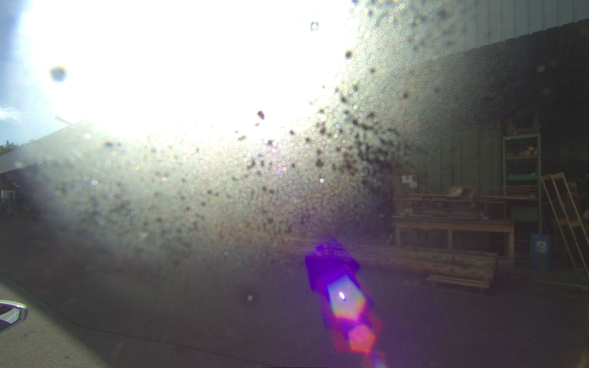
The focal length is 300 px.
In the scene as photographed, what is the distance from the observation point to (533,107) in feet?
36.9

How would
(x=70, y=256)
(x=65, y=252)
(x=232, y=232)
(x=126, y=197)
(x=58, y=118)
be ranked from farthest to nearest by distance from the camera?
(x=58, y=118) > (x=126, y=197) > (x=232, y=232) > (x=65, y=252) > (x=70, y=256)

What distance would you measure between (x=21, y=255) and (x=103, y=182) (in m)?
11.6

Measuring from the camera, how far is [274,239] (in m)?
9.49

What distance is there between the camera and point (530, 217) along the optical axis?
597 cm

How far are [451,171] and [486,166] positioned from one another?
720 millimetres

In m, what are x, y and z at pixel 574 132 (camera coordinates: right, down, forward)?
(13.44, -2.65, 14.47)

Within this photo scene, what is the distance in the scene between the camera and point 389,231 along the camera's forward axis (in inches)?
379

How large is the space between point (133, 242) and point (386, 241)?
308 inches

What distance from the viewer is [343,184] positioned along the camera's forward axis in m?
11.5

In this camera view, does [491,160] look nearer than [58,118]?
Yes

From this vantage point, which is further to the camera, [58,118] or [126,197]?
[58,118]

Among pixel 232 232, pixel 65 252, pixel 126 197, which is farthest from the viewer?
pixel 126 197

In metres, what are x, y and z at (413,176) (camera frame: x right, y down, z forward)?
(3.09, -0.33, 7.86)

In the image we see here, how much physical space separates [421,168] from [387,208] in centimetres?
212

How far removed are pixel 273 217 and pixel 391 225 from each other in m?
3.95

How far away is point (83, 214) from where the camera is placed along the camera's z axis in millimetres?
15586

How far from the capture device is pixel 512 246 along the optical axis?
565 cm

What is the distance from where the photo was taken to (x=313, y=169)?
12.2 meters

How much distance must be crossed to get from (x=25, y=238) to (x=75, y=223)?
515 cm

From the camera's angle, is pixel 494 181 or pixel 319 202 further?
pixel 319 202

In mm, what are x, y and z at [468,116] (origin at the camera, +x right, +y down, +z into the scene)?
(7492, -3040, 13024)

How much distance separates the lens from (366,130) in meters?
15.8
